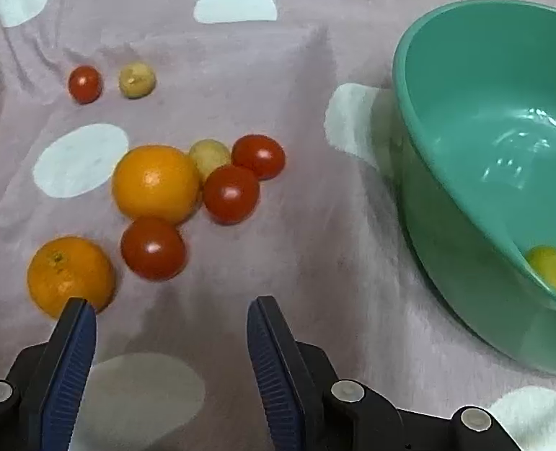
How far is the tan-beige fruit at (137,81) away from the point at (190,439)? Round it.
Around 0.25 meters

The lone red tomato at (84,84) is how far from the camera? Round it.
Around 0.30 meters

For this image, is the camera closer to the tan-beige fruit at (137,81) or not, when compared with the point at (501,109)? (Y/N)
N

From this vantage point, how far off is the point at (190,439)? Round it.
Around 0.13 meters

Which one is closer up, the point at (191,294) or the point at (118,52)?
The point at (191,294)

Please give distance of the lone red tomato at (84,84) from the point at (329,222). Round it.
Around 0.22 meters

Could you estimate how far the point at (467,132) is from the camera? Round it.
Around 0.24 meters

